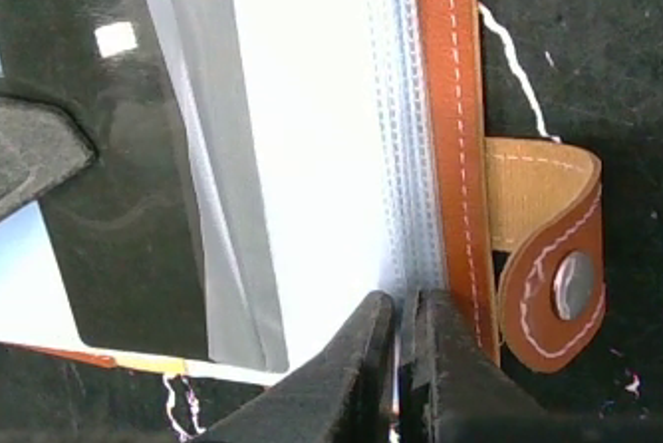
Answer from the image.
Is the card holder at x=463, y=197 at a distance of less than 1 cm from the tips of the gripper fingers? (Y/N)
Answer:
N.
